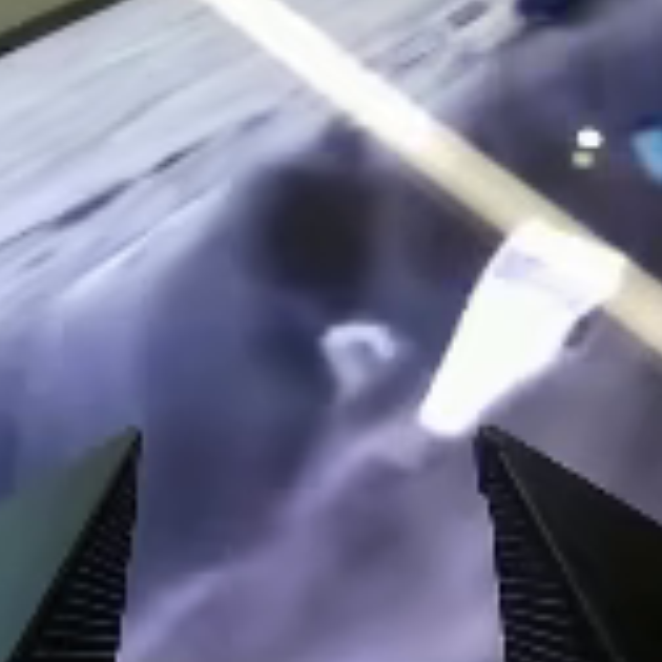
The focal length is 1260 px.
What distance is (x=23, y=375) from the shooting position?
2.172 ft

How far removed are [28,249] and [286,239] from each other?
150 mm

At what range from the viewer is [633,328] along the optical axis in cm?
68.4

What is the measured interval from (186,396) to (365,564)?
133 millimetres

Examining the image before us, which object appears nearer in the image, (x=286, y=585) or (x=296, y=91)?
(x=286, y=585)

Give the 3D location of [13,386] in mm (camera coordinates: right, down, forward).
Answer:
(-167, 29, 658)

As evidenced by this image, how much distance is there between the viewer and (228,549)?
0.597 metres

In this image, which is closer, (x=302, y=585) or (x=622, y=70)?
(x=302, y=585)

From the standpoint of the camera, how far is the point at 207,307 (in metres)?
0.692

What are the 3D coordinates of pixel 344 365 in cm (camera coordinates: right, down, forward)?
(0.7, 1.8, 66.4)

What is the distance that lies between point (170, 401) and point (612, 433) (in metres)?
0.224

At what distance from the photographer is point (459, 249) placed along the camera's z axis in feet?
2.351

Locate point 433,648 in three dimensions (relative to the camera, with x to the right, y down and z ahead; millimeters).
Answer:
(45, 140, 570)

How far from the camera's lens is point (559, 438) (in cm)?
63.5

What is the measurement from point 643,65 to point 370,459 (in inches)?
13.99

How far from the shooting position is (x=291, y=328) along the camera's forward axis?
2.226 ft

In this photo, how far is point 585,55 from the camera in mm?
829

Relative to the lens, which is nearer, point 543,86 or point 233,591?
point 233,591

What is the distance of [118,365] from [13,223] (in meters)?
0.134

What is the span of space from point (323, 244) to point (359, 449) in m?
0.140

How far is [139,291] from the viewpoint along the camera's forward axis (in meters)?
0.698
